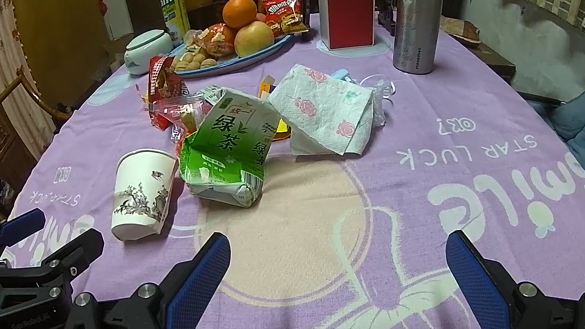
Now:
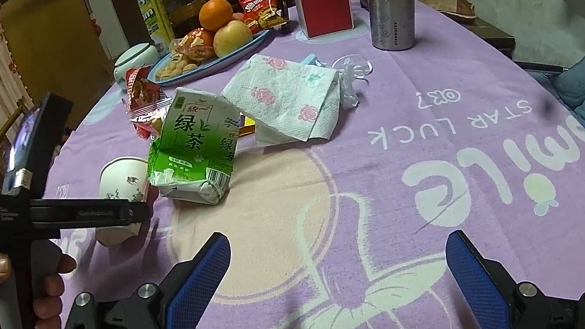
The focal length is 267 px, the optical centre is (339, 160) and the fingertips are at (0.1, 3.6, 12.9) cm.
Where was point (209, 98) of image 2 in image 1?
[256, 103]
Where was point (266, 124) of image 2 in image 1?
[307, 135]
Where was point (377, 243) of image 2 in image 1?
[408, 253]
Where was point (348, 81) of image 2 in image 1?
[379, 101]
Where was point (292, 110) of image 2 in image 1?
[330, 124]
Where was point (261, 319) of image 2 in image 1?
[302, 321]
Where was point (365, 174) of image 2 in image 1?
[395, 191]
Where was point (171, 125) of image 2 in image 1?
[210, 124]
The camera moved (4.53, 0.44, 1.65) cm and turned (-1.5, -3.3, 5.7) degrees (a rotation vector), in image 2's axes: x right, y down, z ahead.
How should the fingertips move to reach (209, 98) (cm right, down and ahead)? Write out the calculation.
In image 1: (256, 103)
Lens distortion: too large to triangulate
Depth by eye ~ 19.9 cm
Right of the camera ~ -10.8 cm
Down from the camera ~ -5.1 cm
Offset = (right, down, depth) - fingertips = (-10.8, -5.1, 19.9) - (0.1, 3.6, 12.9) = (-10.9, -8.7, 7.0) cm
Would the fingertips close on that exact spot? no
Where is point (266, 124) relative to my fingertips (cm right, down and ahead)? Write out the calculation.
In image 1: (307, 135)
Lens distortion: small
Corrected for the turn = (307, 135) rotated by (1.5, 3.3, -5.7) degrees = (320, 131)
Parallax in x = 320 - 266 = 54 px
Pixels from centre = 320 - 339 = -19 px
Depth = (focal length * move right - pixels from centre * move ahead) / parallax = (267 * 4.53 - (-19) * 1.65) / 54 = (1209.51 - (-31.35)) / 54 = 1240.86 / 54 = 23.0 cm
Right of the camera ~ -6.5 cm
Down from the camera ~ -3.2 cm
Offset = (right, down, depth) - fingertips = (-6.5, -3.2, 23.0) - (0.1, 3.6, 12.9) = (-6.6, -6.8, 10.1) cm
Would the fingertips close on that exact spot? no
